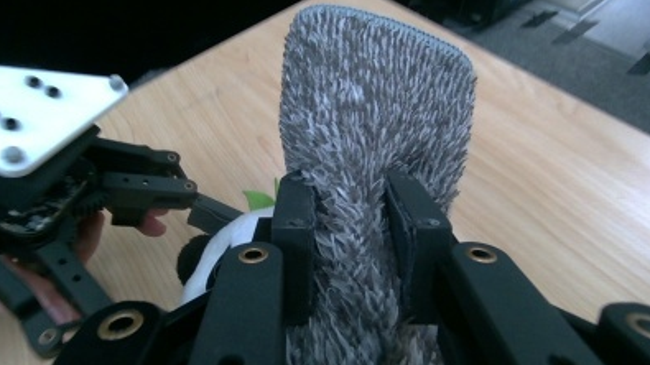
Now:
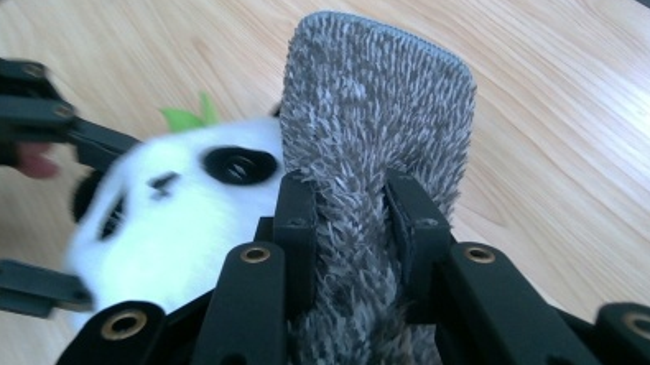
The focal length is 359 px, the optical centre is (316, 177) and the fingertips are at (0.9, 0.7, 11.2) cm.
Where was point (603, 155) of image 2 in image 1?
[595, 230]
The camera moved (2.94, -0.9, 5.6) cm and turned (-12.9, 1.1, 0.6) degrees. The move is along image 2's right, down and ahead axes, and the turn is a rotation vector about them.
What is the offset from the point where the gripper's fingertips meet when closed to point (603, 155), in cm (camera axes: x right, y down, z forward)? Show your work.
Match in image 1: (595, 230)
Lens distortion: small
With the camera's turn undone = (595, 230) rotated by (12.9, -1.1, -0.6) degrees = (582, 146)
Disparity in x = 582 - 603 = -21 px
Pixels from centre = 582 - 316 = 266 px
Depth = (focal length * move right - pixels from centre * move ahead) / disparity = (359 * 2.94 - 266 * 5.6) / (-21) = (1055.46 - 1489.6) / (-21) = -434.14 / (-21) = 20.7 cm
Right of the camera = (x - centre x) * depth / focal length = (603 - 316) * 20.7 / 359 = 16.5 cm
Down from the camera = (y - centre y) * depth / focal length = (155 - 177) * 20.7 / 359 = -1.3 cm
Offset = (right, down, depth) - fingertips = (16.5, -1.3, 20.7) - (0.9, 0.7, 11.2) = (15.6, -2.0, 9.5) cm
Is that point where the fingertips would close? no
